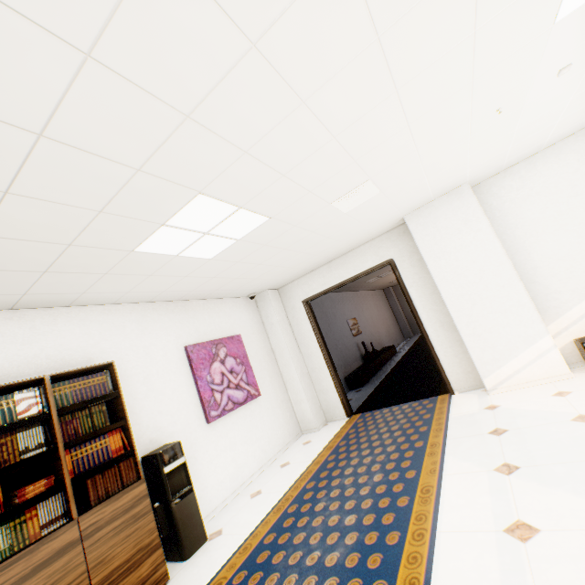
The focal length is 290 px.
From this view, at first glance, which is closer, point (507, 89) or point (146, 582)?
point (507, 89)

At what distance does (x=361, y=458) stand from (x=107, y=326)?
366 cm

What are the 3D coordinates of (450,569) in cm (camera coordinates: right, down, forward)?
(99, 174, 183)

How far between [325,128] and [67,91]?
4.99 feet

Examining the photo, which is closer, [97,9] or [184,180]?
[97,9]

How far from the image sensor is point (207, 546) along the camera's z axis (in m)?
3.15

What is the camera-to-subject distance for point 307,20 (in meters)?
1.37

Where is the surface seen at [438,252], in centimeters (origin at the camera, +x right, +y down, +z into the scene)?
(229, -62, 459)

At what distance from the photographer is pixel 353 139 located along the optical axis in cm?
236

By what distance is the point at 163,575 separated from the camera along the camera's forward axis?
109 inches

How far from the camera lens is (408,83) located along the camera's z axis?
2.00 m

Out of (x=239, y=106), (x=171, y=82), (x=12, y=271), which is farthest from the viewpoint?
(x=12, y=271)

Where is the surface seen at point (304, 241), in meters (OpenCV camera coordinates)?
(0.18, -0.74, 4.26)

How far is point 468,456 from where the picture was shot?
9.71 ft

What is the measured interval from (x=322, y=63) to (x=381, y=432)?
4.52 m

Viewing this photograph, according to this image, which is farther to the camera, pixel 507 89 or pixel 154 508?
pixel 154 508

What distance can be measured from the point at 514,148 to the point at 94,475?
600 cm

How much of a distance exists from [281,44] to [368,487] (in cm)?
375

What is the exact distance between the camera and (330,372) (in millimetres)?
5961

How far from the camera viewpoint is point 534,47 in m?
2.11

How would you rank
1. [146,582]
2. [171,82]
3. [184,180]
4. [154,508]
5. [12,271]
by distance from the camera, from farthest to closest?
[154,508] → [146,582] → [12,271] → [184,180] → [171,82]

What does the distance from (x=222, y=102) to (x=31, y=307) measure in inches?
120

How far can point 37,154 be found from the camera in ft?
4.97
